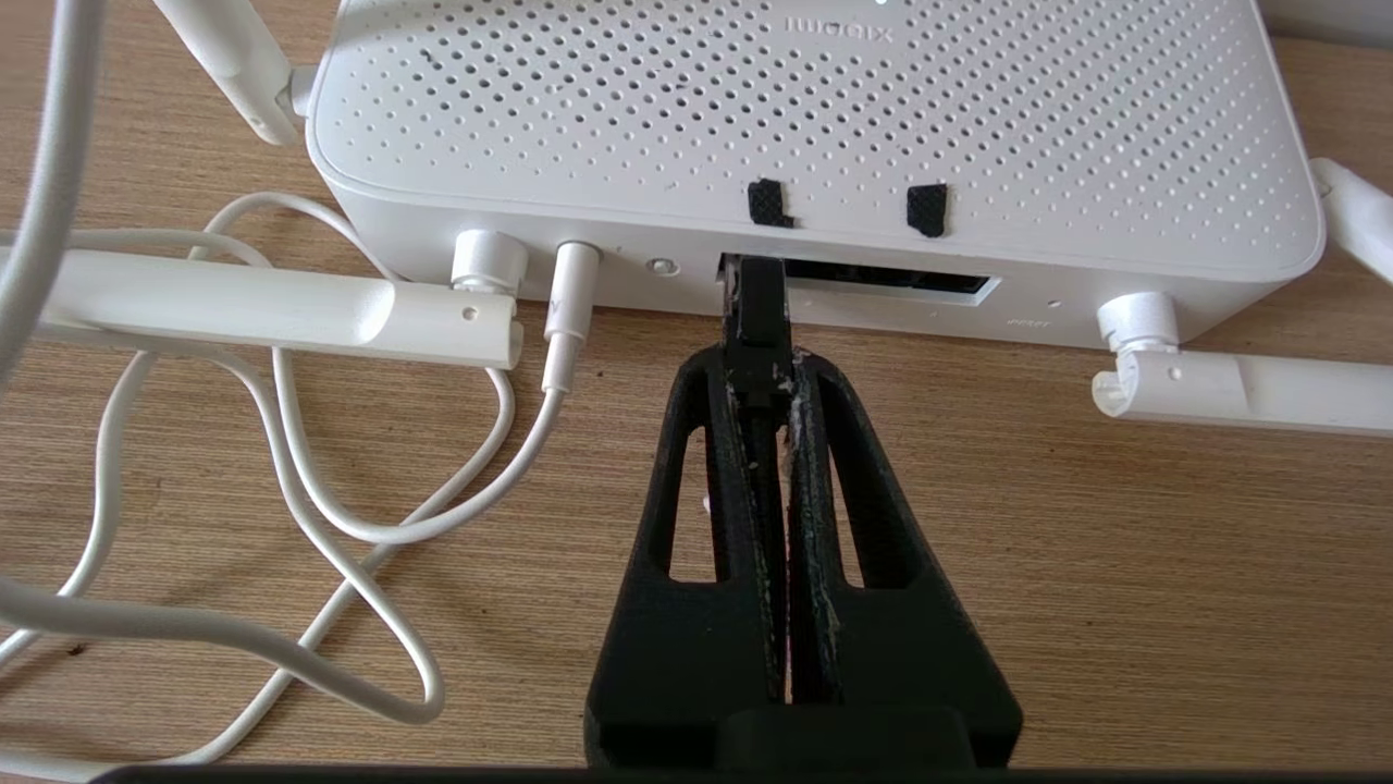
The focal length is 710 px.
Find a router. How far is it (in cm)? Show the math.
Pixel: (1023, 159)
Edges: (322, 174), (1310, 174)
Span in pixels = 1310 - 322 = 988 px
Actual span ≈ 19.3 cm
Distance = focal length × actual span / span in pixels = 710 × 19.3 / 988 = 13.9 cm
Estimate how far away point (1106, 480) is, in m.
0.15
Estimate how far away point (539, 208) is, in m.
0.13
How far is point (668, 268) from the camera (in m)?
0.14
